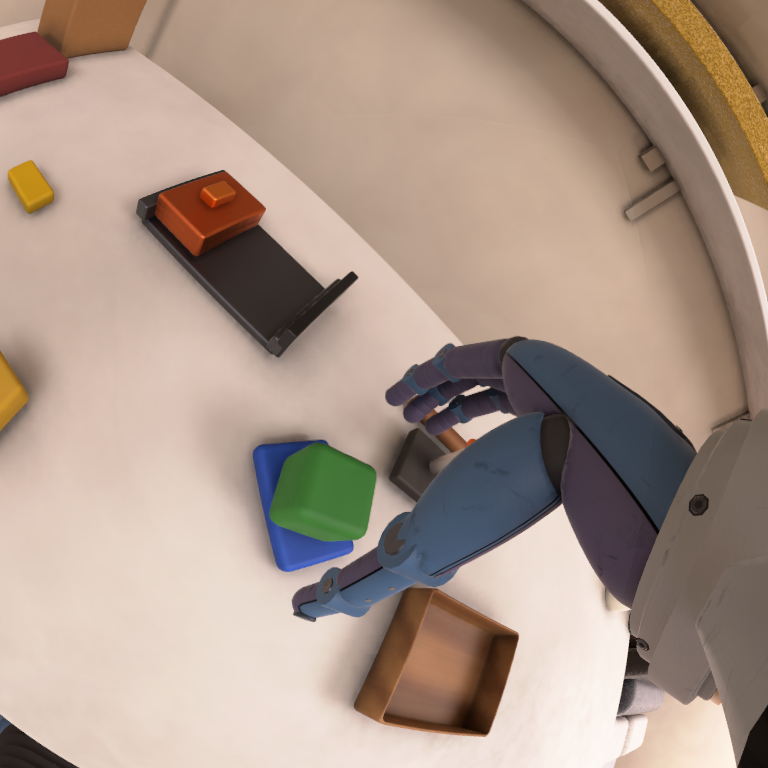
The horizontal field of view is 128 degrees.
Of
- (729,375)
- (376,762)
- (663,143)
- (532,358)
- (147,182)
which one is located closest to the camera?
(532,358)

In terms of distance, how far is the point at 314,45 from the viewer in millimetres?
552

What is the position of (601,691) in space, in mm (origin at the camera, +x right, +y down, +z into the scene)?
(436, 617, 390)

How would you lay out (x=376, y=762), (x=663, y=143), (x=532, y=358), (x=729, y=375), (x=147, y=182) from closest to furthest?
(x=532, y=358)
(x=376, y=762)
(x=147, y=182)
(x=663, y=143)
(x=729, y=375)

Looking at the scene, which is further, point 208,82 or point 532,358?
point 208,82

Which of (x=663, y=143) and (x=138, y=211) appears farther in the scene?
(x=663, y=143)

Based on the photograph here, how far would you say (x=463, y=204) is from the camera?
73.7 cm

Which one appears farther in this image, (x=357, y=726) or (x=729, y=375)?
(x=729, y=375)

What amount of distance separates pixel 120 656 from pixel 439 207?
92.9 cm

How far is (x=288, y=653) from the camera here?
0.179 meters

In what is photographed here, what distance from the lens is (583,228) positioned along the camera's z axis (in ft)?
2.148

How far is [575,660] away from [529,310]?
80.9cm

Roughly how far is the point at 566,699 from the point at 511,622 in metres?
0.254

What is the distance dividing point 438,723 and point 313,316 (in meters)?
0.386

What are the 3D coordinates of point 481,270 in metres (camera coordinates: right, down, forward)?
(0.252, -0.293, 0.832)

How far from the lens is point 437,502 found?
0.091 metres

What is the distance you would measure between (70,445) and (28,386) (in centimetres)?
5.2

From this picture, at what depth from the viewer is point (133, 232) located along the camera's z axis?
0.222 meters

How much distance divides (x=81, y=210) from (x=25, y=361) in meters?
0.150

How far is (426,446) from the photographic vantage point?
31.7 centimetres

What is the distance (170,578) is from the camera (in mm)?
158

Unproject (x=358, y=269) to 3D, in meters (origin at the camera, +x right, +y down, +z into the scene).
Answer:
(-0.031, -0.137, 0.396)

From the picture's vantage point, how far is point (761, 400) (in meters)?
0.512
